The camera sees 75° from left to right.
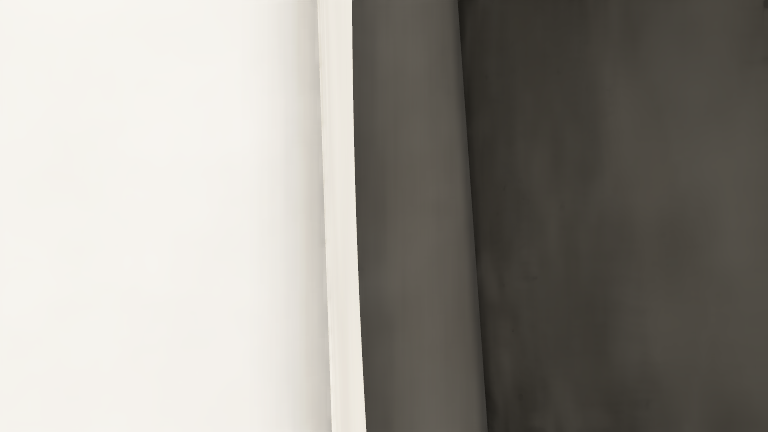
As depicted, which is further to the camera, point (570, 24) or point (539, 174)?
point (539, 174)

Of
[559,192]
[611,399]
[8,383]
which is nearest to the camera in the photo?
[611,399]

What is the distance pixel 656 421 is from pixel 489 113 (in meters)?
0.154

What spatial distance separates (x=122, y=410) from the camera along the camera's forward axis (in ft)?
0.785

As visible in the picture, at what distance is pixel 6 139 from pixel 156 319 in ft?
0.383

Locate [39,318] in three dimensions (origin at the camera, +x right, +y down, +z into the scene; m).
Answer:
(-0.166, 0.049, 0.240)

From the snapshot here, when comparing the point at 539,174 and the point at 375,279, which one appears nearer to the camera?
the point at 539,174

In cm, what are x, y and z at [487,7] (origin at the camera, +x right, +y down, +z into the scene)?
(4.9, -9.9, 23.8)

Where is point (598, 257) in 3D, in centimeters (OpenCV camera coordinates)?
(6.4, 1.2, 14.9)

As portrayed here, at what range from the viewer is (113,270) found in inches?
9.71

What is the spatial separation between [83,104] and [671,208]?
0.266 meters

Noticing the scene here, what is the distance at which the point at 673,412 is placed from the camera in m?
0.119

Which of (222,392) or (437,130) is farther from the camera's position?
(437,130)

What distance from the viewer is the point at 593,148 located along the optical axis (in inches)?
5.89

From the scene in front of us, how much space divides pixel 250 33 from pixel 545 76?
166 millimetres

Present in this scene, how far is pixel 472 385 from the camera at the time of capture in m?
0.261

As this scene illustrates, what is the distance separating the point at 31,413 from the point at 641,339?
262 mm

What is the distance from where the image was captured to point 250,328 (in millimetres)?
251

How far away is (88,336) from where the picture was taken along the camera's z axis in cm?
24.2

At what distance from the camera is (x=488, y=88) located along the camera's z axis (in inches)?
9.45

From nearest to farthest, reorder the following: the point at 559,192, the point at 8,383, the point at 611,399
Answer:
the point at 611,399 → the point at 559,192 → the point at 8,383

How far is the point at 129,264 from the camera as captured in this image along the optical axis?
9.76 inches

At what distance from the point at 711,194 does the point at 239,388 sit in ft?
0.717
